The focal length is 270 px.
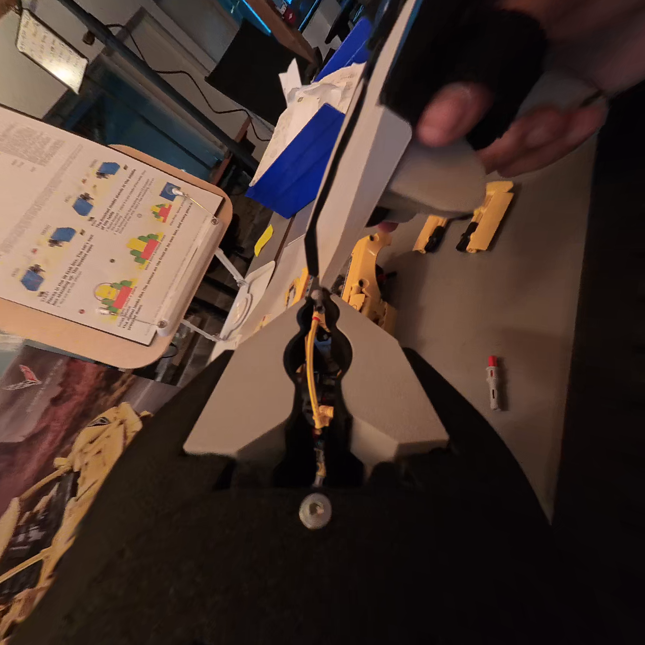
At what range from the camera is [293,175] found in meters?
0.49

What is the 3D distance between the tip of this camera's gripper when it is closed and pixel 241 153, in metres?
0.74

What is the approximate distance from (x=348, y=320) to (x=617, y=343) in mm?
114

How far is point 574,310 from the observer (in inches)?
5.72

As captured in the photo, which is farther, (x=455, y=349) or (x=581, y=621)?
(x=455, y=349)

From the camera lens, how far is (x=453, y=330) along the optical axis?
19.4 centimetres

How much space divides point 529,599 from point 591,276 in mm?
153

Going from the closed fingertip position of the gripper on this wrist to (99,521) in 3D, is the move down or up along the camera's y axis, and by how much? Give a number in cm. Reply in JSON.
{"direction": "down", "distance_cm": 5.2}

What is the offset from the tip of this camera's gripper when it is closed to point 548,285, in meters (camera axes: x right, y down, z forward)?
(0.133, -0.007, 0.007)

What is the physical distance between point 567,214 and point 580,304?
0.231ft

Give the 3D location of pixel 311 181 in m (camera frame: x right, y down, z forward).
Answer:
(-0.020, -0.258, 0.497)

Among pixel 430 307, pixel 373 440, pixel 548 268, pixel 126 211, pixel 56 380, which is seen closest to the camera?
pixel 373 440

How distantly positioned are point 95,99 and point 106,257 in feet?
15.40

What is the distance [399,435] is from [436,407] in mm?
15

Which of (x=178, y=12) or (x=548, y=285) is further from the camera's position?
(x=178, y=12)

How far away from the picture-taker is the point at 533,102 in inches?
4.56

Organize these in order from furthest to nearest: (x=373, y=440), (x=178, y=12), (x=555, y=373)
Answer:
(x=178, y=12) → (x=555, y=373) → (x=373, y=440)

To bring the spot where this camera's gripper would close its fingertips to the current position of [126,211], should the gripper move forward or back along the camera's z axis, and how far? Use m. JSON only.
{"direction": "forward", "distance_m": 0.285}

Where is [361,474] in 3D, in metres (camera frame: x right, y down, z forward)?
(0.027, 0.107, 0.191)

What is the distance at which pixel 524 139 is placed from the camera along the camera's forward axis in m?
0.12

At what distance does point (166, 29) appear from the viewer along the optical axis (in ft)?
12.24

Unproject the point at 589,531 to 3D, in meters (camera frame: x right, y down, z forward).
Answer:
(0.098, 0.076, 0.099)

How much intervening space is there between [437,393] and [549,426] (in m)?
0.10

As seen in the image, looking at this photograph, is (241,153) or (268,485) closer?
(268,485)

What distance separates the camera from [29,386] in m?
0.35

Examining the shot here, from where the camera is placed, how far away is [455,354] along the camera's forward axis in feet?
0.61

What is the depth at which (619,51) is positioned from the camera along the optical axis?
108 mm
